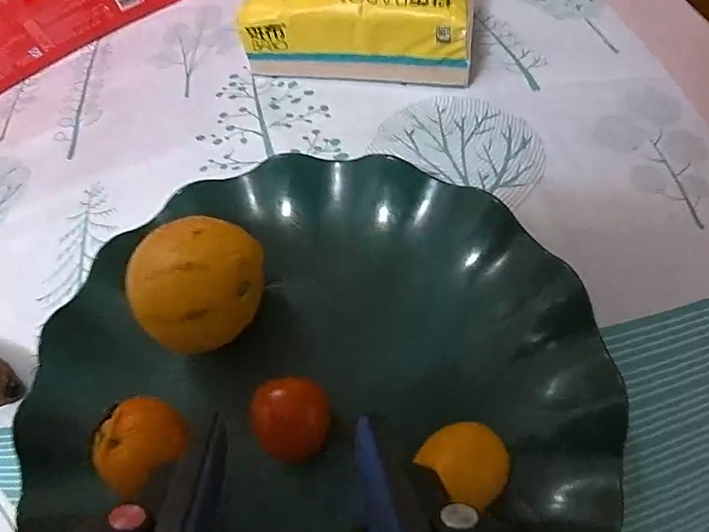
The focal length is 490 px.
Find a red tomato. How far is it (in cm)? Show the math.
Position in the image: (290, 419)
Edges: (250, 427), (332, 414)
Size in the image = sqrt((332 - 250)^2 + (427 - 414)^2) = 83 px
True size: about 2.8 cm
Depth = focal length * true size / size in the image = 490 * 2.8 / 83 = 16.5 cm
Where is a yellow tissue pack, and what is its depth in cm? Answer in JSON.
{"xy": [358, 18], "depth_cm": 21.9}
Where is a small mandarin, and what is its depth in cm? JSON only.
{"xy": [138, 441], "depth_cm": 15.5}
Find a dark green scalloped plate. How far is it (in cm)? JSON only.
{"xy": [525, 308], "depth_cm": 16.0}
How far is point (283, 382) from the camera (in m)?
0.158
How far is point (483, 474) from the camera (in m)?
0.130
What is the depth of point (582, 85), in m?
0.224
